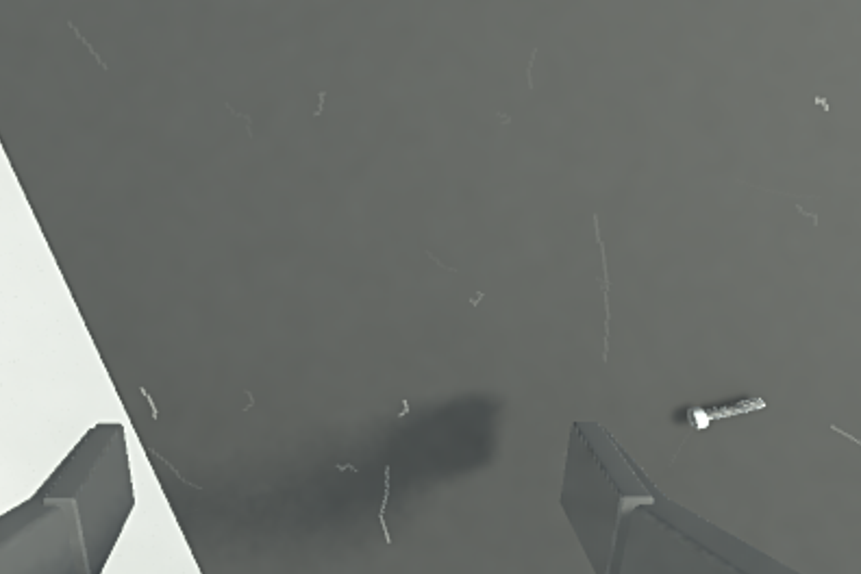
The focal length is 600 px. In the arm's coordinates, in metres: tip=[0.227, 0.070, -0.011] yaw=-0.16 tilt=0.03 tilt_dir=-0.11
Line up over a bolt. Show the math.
Bolt: at (720, 412)
Where the gripper would land: (344, 414)
Gap right in the picture ~ 0.100 m
Gap up in the picture ~ 0.000 m
Picture right, in the arm's axes = (cos(yaw), sin(yaw)) = (cos(-0.16), sin(-0.16)) = (0.987, -0.159)
Picture up, in the arm's axes = (-sin(yaw), cos(yaw)) = (0.159, 0.987)
Move = gap right * picture right + gap up * picture up = 0.100 * (0.987, -0.159) + 0.000 * (0.159, 0.987) = (0.099, -0.016) m
Target = tip + move = (0.227, 0.070) + (0.099, -0.016) = (0.326, 0.054) m
Distance to move = sqrt(0.099**2 + (-0.016)**2) = 0.100 m
Lined up already (within 0.02 m)? 0.100 >= 0.02, so no
